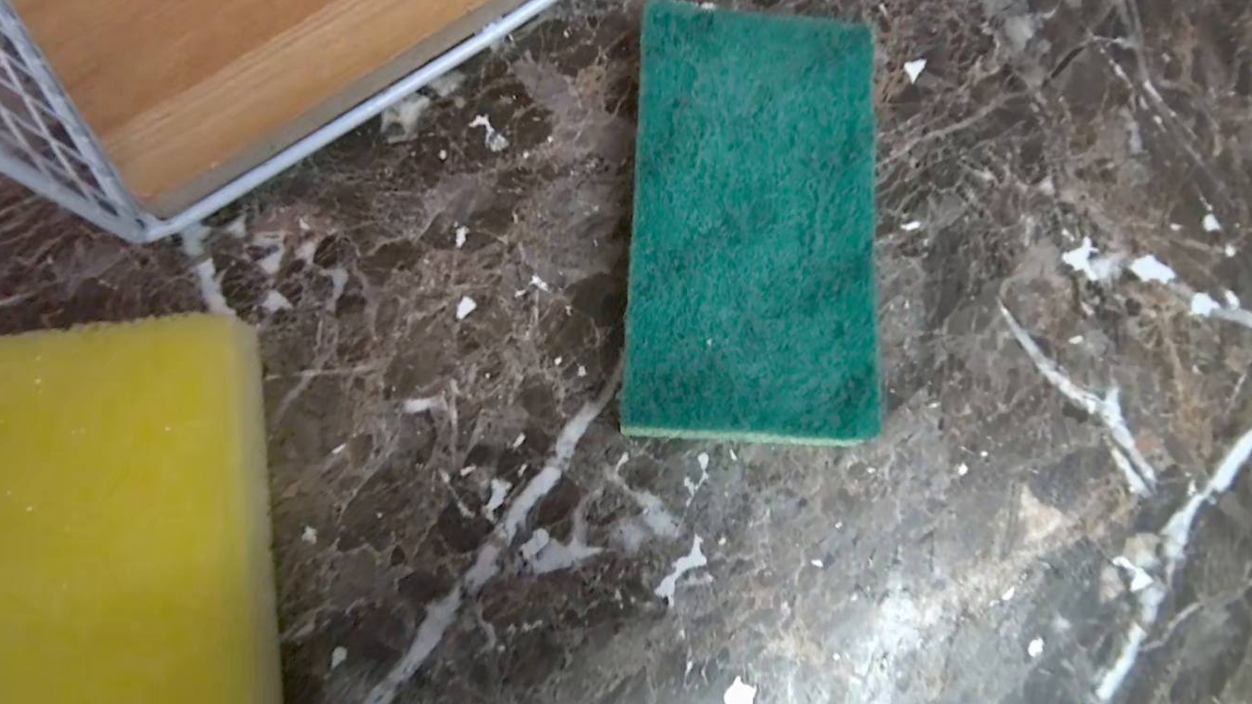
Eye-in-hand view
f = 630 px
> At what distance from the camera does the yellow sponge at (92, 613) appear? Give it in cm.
14.8
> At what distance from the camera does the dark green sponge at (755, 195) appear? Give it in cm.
17.8
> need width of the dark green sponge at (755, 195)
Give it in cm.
6.8
